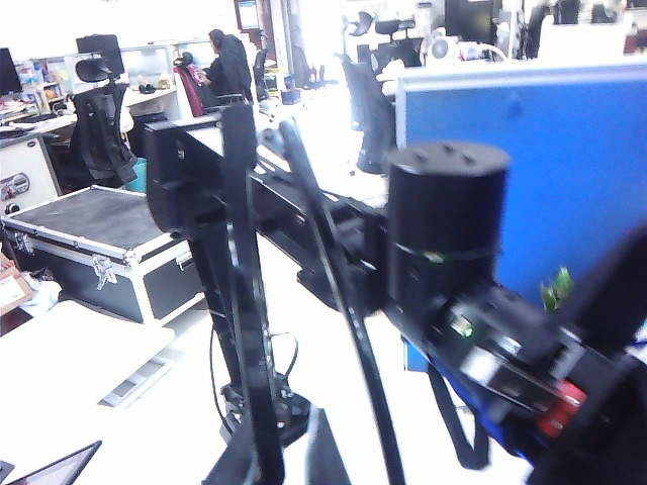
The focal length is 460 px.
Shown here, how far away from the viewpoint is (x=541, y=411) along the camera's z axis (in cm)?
16.4

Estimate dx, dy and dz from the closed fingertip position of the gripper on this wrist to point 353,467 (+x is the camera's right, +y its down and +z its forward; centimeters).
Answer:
(4.0, 25.9, 50.8)

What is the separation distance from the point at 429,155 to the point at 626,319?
0.11 meters

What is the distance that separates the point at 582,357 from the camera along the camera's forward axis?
0.17 m

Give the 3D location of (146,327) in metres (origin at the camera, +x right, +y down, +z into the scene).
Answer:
(-0.949, 0.450, 2.390)

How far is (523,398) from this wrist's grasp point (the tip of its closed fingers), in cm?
10.7

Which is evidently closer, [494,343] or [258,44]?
[494,343]

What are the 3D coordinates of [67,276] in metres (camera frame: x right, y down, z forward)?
(-1.517, 0.205, 2.676)

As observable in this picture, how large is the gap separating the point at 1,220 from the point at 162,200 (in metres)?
3.07

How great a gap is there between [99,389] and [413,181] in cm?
214.5

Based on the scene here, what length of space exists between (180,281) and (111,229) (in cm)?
47.9

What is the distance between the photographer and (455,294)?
9.11 inches

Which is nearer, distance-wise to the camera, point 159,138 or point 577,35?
point 159,138

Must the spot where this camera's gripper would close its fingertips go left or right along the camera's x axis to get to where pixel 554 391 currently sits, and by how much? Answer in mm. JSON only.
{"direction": "right", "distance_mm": 89}

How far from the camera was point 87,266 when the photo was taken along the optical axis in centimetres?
249.7

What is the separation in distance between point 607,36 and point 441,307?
2683mm

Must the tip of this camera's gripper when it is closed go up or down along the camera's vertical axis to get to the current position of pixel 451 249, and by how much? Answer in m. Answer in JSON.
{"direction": "up", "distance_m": 0.033}

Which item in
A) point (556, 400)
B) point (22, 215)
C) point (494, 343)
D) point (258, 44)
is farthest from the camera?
point (258, 44)

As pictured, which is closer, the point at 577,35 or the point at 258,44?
the point at 577,35

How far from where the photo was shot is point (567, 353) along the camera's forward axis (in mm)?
170

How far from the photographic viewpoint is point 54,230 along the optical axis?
260.5 centimetres

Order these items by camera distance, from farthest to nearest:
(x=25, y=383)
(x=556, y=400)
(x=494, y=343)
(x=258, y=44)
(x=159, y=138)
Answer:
(x=258, y=44) > (x=25, y=383) > (x=159, y=138) > (x=494, y=343) > (x=556, y=400)

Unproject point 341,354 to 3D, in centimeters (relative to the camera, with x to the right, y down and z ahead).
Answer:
(2.1, 20.0, 81.3)

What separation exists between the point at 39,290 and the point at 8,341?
1.222ft

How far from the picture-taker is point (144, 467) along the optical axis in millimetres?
627

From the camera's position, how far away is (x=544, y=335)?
183 mm

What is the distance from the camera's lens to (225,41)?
5.70 meters
